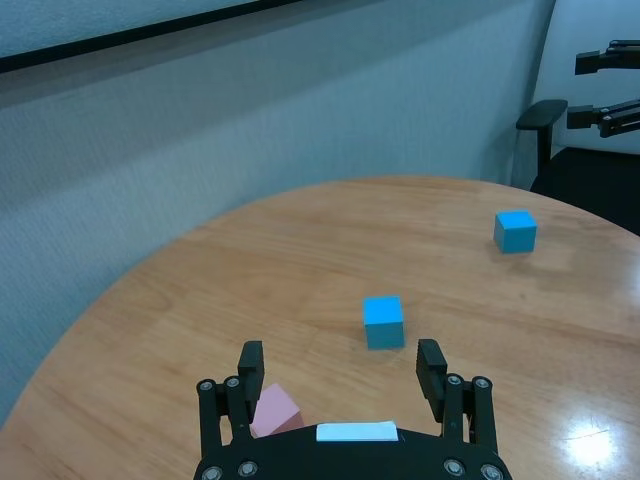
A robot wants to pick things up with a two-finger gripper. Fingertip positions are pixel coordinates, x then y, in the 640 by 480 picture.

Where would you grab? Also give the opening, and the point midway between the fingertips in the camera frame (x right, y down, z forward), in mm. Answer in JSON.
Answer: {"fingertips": [[486, 241], [541, 236]], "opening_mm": 53, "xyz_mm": [200, -5, 395]}

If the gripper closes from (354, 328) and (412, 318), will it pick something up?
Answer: Yes

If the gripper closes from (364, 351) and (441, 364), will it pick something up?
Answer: No

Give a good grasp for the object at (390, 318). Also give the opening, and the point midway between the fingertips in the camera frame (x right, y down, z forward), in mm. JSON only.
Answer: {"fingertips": [[353, 331], [416, 326]], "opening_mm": 52, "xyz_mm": [58, 71, 327]}

